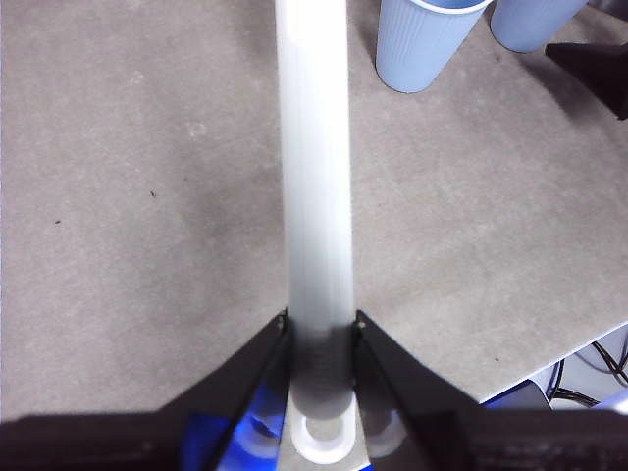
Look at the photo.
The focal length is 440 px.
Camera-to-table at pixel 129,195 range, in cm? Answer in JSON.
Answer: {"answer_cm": 35.5}
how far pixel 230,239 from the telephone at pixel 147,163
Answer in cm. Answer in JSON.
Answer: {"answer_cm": null}
